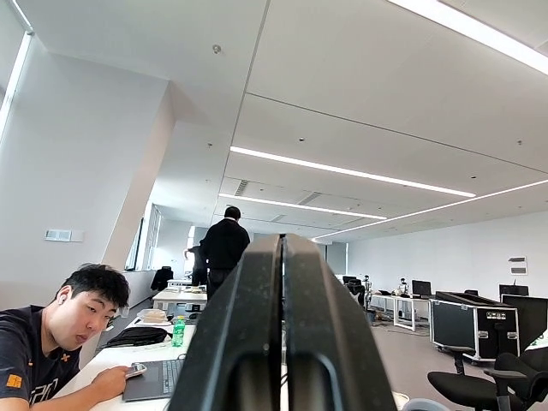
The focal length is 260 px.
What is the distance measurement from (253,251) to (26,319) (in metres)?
1.066

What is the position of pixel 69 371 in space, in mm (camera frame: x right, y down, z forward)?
(-741, 518, 909)

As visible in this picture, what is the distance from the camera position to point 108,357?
1132 millimetres

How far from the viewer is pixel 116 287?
33.42 inches

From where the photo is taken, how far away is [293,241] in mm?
80

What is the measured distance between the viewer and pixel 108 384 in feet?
2.656

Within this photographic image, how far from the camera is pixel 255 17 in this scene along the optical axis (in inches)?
66.32

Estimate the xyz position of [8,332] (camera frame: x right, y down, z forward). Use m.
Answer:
(-0.727, 0.289, 0.679)

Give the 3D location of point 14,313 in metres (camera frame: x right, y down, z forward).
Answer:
(-0.799, 0.270, 0.771)

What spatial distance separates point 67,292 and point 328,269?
3.394ft

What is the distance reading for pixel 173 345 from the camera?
1.325 m

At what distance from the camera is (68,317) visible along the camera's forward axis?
0.789 meters

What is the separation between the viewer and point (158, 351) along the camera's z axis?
1246 millimetres

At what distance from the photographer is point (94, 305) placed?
0.809 metres
